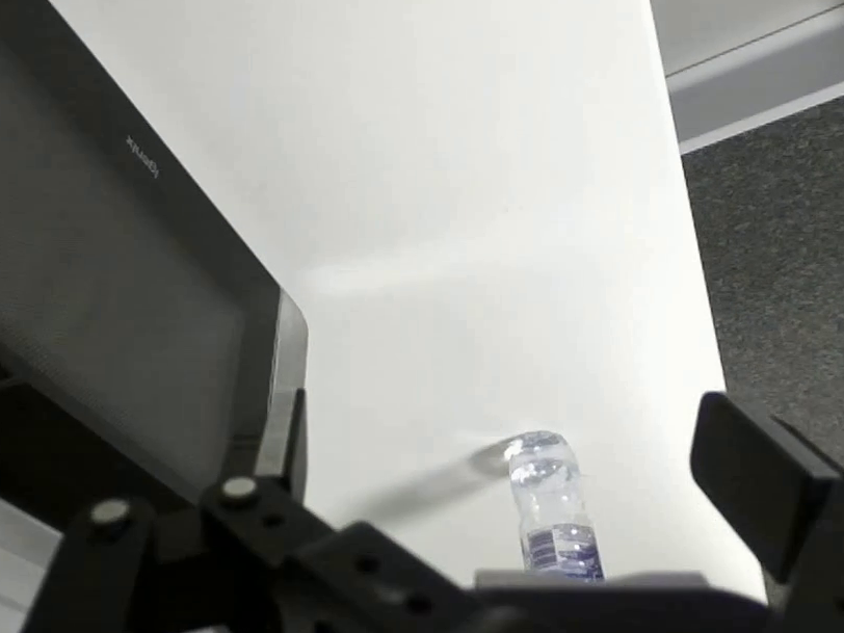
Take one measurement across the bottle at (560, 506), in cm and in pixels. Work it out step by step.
True size ≈ 6.2 cm
Edge pixels: (520, 515), (582, 502)
Size in pixels = √((582 − 520)² + (515 − 502)²) = 63 px
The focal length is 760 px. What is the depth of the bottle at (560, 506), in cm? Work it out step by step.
Distance from the camera = focal length × true size / size in pixels = 760 × 6.2 / 63 = 74.8 cm
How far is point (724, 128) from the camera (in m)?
0.603
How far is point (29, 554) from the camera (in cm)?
30.5
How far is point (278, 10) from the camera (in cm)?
38.5
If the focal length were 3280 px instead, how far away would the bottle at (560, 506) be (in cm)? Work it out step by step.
Distance from the camera = focal length × true size / size in pixels = 3280 × 6.2 / 63 = 322.8 cm
